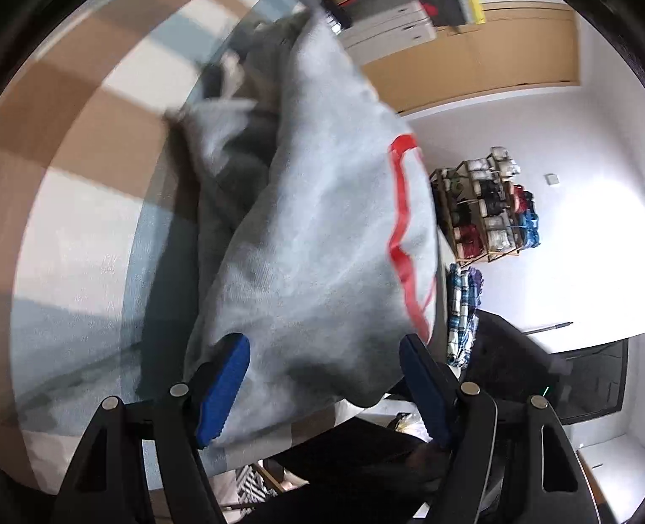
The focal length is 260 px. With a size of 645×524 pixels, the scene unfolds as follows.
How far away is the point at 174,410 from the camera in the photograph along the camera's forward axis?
6.2 centimetres

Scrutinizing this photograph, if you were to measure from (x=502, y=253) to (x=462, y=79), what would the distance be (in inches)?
50.32

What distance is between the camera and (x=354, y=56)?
3.203 ft

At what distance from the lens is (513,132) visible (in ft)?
4.265

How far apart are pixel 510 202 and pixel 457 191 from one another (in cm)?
34.9

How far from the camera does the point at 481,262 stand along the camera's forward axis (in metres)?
1.345

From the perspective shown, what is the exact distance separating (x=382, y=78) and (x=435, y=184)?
858 mm

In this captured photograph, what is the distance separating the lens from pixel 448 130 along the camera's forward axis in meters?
1.609

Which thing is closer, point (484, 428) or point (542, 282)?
point (484, 428)

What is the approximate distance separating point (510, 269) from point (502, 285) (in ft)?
0.357

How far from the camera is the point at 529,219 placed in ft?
3.614

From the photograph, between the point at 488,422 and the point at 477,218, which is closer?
the point at 488,422

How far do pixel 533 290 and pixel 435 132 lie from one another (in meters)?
1.312

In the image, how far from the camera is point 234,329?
0.113 m

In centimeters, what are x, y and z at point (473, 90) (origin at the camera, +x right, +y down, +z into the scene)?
(113.2, -130.1, 139.1)

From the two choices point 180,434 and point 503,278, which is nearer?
point 180,434

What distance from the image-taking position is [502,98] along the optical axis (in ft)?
4.389

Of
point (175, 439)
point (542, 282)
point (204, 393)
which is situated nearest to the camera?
point (175, 439)

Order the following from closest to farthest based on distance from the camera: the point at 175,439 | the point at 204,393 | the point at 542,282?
the point at 175,439, the point at 204,393, the point at 542,282

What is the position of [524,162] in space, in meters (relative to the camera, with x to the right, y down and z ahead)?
(1.344, -0.679, 1.250)

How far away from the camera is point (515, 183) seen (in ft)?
4.095

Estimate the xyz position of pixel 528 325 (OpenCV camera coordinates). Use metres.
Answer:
(1.176, 0.347, 1.110)

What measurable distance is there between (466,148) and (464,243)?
2.490 feet
